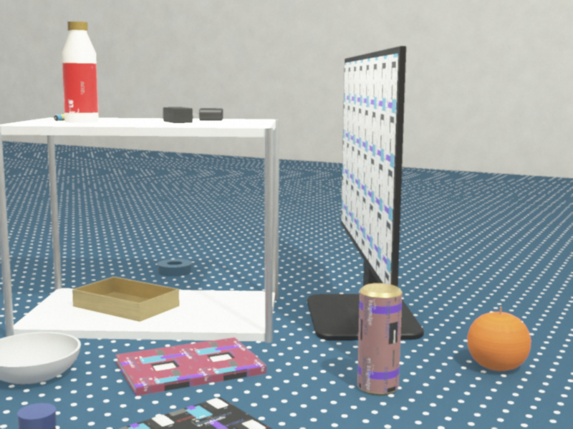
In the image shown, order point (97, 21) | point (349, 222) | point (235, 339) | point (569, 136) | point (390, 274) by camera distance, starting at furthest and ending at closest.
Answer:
1. point (97, 21)
2. point (569, 136)
3. point (349, 222)
4. point (235, 339)
5. point (390, 274)

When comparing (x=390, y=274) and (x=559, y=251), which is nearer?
(x=390, y=274)

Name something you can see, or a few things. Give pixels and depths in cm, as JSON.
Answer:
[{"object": "bowl", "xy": [34, 354], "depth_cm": 102.3}, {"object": "monitor", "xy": [369, 187], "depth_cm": 111.4}]

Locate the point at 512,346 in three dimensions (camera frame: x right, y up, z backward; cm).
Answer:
(29.9, -17.5, -97.0)

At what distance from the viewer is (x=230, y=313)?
1.21 m

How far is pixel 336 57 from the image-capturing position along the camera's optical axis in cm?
348.2

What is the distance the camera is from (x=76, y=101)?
3.722ft

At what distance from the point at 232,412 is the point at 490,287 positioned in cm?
80.8

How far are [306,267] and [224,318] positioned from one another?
41.2 centimetres

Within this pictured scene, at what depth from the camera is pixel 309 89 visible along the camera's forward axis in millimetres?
3578

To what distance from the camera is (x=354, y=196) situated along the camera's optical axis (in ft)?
4.17

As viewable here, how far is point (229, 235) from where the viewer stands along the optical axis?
1.87m

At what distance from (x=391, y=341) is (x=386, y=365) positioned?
0.101 ft

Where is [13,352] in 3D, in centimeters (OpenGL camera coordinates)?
(-37.7, -19.1, -101.3)

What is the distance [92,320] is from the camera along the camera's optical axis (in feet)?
3.82

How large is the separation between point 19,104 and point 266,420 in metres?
4.16

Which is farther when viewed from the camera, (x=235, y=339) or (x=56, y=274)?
(x=56, y=274)

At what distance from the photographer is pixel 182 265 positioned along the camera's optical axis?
58.71 inches
